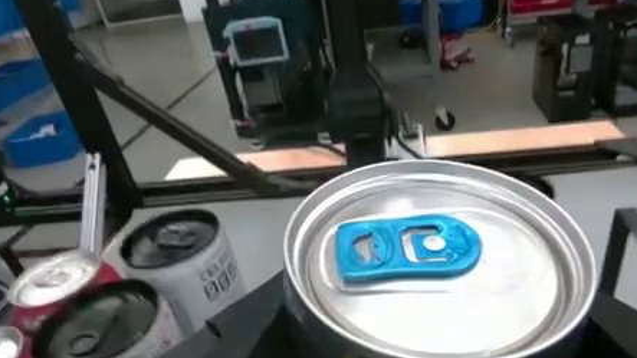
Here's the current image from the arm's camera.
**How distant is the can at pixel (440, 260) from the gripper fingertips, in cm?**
About 3.2 centimeters from the can at pixel (440, 260).

